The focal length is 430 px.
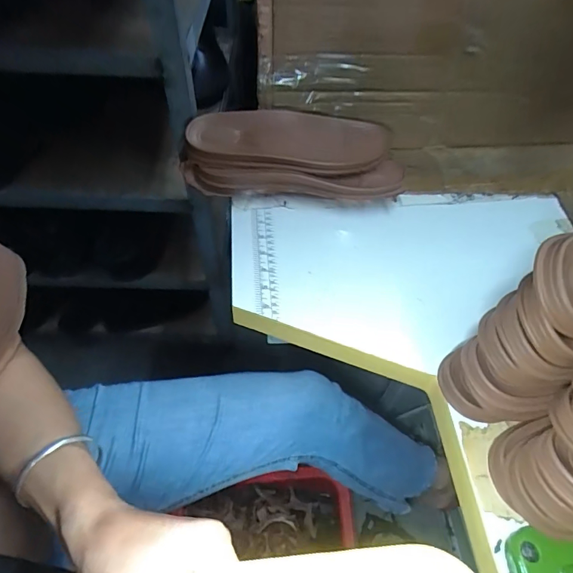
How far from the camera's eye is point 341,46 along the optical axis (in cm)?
56.7

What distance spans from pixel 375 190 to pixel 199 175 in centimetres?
22.9

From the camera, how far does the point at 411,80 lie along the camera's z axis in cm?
58.4

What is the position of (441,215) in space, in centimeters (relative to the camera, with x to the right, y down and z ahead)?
(21.5, -9.8, 58.8)

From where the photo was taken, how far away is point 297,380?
56.1 cm

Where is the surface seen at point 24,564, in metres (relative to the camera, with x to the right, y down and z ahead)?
(-0.224, 0.239, 0.365)

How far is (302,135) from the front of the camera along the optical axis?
0.575 metres

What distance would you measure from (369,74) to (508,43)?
18.8 cm

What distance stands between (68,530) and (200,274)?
0.707 m

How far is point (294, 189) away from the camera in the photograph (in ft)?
1.801

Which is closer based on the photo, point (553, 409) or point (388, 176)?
point (553, 409)

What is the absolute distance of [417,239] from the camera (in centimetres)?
61.1

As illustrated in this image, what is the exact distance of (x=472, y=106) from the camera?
24.67 inches

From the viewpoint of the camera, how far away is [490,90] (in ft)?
2.035

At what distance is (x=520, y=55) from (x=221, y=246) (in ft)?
1.876

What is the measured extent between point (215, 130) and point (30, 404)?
40.0 centimetres

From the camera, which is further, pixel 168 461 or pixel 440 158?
pixel 440 158

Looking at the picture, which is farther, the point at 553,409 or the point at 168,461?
the point at 168,461

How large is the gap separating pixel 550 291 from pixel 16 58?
0.695 m

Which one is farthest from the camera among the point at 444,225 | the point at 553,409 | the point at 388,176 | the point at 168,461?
the point at 444,225

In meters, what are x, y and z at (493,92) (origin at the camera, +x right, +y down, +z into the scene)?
(0.303, -0.284, 0.622)

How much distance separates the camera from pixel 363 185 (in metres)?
0.543

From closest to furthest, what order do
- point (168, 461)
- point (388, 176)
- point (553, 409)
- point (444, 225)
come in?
point (553, 409) → point (168, 461) → point (388, 176) → point (444, 225)
